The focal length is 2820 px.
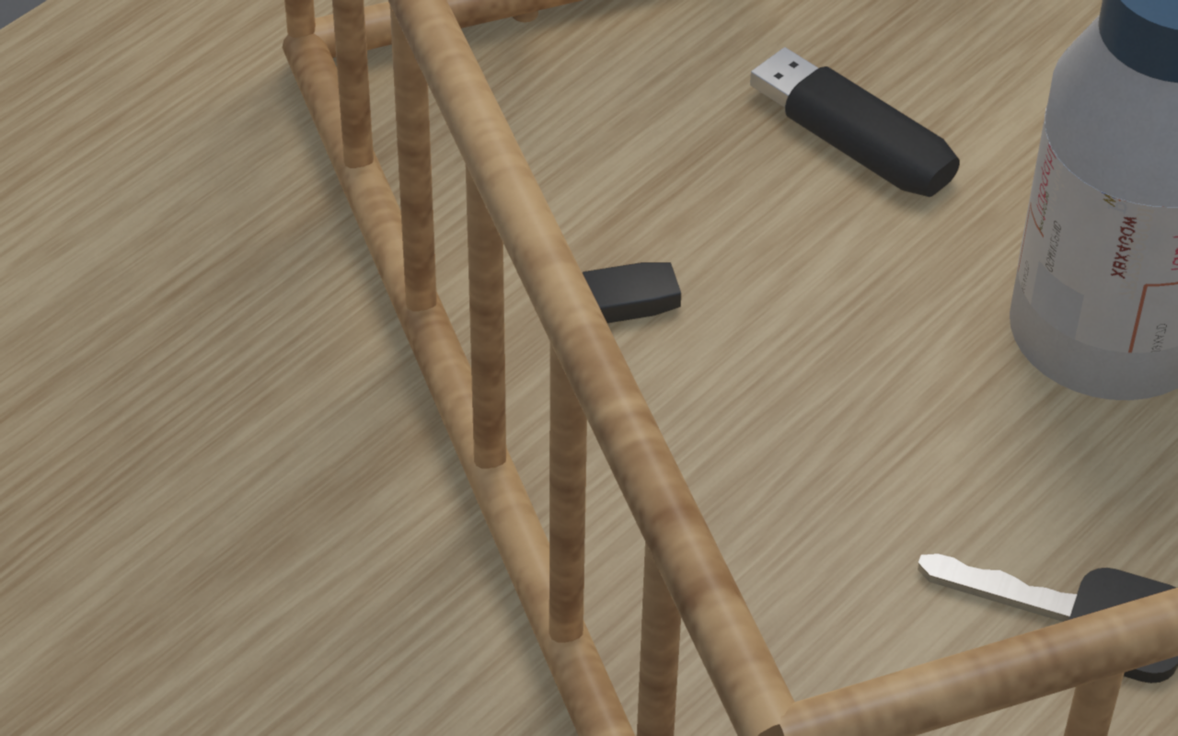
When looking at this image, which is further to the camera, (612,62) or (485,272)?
(612,62)

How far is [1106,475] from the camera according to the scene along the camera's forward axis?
0.578m

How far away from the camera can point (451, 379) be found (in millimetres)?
578

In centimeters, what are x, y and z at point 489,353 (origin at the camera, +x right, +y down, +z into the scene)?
(-1.9, -0.3, 53.7)

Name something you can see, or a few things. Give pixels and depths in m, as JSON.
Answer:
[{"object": "plug", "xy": [858, 123], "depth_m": 0.632}]

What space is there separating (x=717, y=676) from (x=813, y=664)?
0.129 meters

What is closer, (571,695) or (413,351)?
(571,695)

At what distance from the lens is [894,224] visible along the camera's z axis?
2.049 ft

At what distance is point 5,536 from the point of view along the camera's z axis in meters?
0.564

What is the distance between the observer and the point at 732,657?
0.419m

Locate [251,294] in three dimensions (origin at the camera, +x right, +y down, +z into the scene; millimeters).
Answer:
(-73, -16, 608)

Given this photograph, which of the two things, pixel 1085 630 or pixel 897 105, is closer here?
pixel 1085 630

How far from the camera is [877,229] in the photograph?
624 mm

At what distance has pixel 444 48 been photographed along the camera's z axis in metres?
0.506

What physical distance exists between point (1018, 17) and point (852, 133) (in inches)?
2.62

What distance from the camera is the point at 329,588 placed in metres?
0.556

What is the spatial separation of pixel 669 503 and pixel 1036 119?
242 mm

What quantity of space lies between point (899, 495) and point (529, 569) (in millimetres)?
81
